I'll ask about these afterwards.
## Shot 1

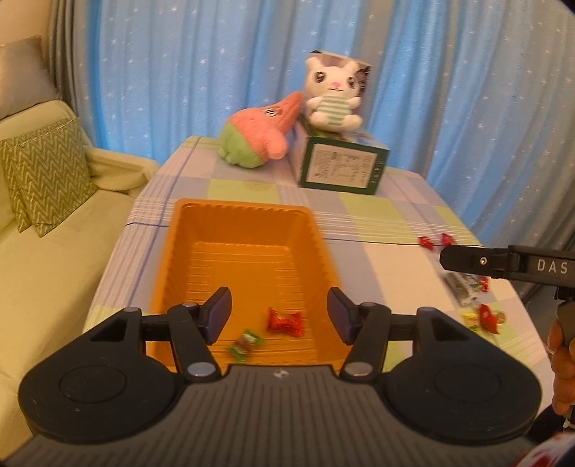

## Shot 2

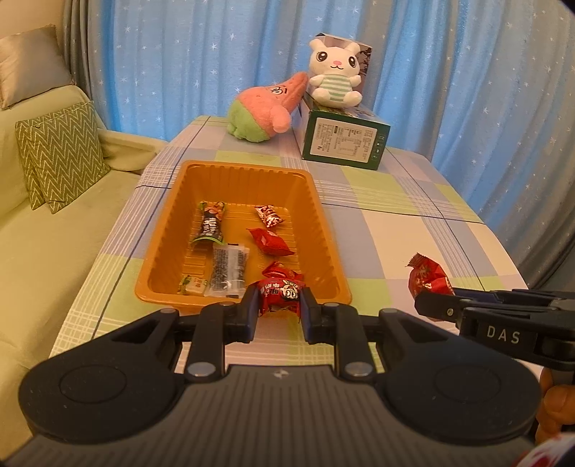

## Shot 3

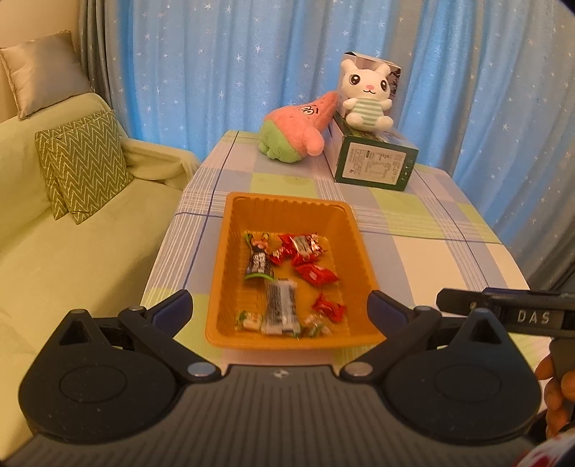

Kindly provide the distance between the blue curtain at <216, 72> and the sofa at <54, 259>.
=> approx. 95 cm
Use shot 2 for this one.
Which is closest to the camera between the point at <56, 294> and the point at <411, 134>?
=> the point at <56, 294>
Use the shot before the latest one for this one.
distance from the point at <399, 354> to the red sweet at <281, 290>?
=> approx. 9 cm
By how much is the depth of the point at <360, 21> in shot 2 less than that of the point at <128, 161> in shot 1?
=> 32 cm
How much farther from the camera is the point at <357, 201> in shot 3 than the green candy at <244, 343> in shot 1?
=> 31 cm
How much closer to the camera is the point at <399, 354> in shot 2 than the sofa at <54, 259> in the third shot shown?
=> 65 cm
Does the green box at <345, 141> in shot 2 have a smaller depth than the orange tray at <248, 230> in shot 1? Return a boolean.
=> false
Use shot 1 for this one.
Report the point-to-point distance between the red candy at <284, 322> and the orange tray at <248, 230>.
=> approx. 17 cm
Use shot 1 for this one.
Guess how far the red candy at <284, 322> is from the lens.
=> approx. 31 cm
